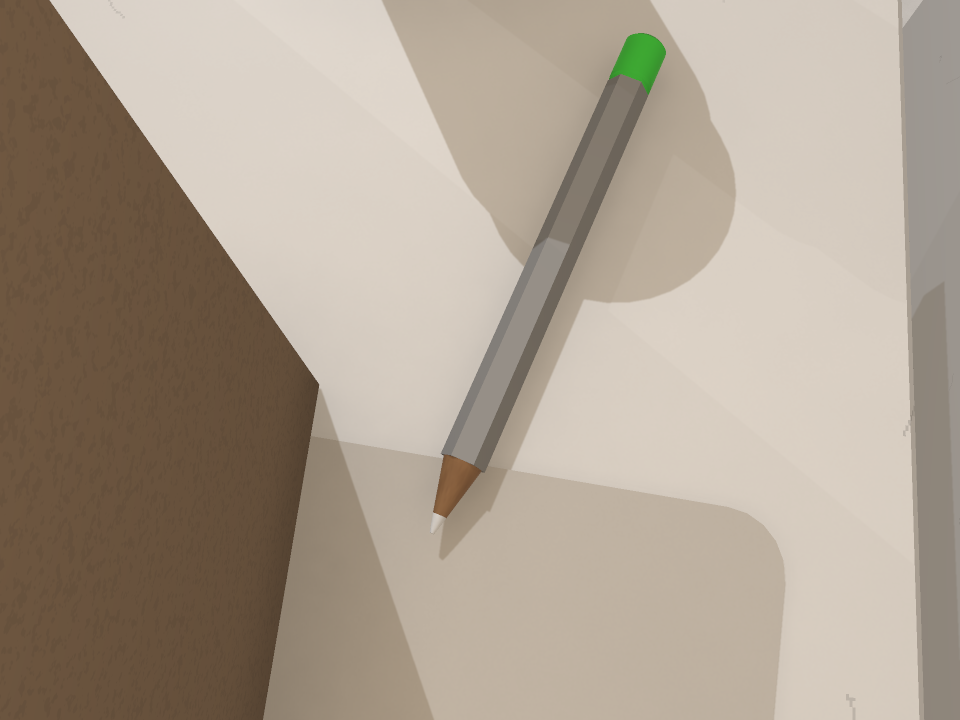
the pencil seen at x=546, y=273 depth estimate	0.22 metres
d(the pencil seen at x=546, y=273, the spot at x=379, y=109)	0.07 metres
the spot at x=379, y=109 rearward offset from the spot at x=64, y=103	0.16 metres
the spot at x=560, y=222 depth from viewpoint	0.23 metres
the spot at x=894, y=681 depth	0.21 metres
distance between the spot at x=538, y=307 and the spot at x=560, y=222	0.02 metres
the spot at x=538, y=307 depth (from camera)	0.22 metres
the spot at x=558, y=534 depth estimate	0.22 metres
